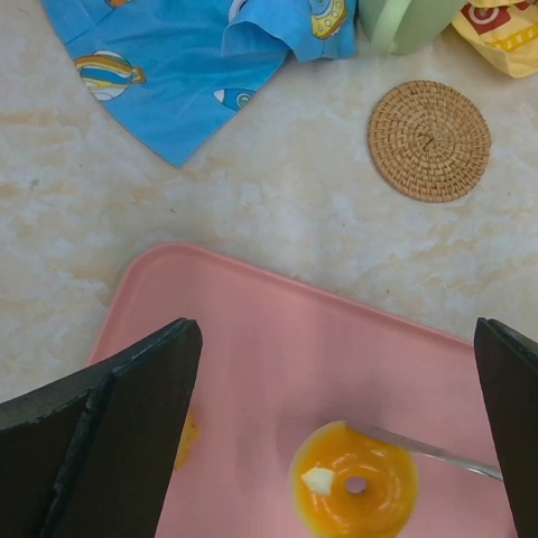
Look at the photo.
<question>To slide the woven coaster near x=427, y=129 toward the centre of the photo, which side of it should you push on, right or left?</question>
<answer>right</answer>
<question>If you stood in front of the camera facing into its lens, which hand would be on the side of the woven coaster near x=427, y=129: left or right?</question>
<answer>left</answer>
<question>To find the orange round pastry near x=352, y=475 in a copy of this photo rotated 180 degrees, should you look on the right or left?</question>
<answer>left</answer>
